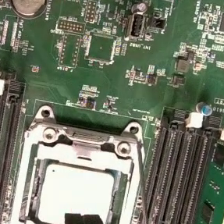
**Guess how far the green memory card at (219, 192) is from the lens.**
about 18.6 cm

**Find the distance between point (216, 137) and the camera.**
about 19.7 cm

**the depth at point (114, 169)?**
about 19.6 cm

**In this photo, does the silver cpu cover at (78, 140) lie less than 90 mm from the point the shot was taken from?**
no

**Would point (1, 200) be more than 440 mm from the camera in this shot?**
no

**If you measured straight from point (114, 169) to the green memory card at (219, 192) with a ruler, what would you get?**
about 6.0 cm

